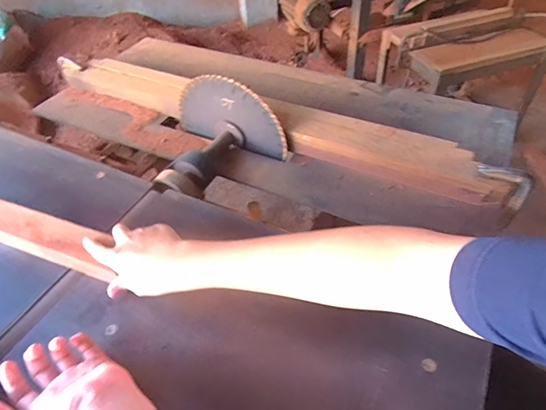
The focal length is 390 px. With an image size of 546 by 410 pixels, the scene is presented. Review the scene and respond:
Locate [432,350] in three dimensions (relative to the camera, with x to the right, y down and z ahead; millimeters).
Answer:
(174, 158, 421)

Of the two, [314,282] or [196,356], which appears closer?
[314,282]

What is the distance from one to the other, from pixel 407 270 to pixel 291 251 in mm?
111

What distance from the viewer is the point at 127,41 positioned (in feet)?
7.260

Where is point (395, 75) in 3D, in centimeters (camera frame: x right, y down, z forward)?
(65.2, -68.6, 204.9)

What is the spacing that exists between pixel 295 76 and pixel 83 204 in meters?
0.568

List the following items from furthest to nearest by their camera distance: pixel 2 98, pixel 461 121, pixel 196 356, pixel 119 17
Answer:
pixel 119 17
pixel 2 98
pixel 461 121
pixel 196 356

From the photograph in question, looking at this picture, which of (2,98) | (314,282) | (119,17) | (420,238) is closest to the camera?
(420,238)

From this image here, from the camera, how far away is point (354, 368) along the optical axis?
417mm

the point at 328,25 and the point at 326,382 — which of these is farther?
the point at 328,25

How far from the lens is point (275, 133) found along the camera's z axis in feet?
2.338

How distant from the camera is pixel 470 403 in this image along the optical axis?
1.262 ft

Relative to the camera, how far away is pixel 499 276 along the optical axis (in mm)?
269

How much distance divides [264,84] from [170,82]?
0.231m

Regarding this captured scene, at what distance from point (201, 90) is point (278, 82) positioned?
0.261m

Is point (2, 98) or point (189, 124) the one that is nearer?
point (189, 124)

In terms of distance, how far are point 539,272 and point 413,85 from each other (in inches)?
81.44

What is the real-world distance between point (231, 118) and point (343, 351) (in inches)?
18.94

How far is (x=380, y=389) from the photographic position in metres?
0.402

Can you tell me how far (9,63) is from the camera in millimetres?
2095

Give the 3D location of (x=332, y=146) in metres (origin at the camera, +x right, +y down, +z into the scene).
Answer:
(0.108, -0.106, 0.692)

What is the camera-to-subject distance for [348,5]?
84.83 inches

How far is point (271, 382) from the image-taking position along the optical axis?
409 mm
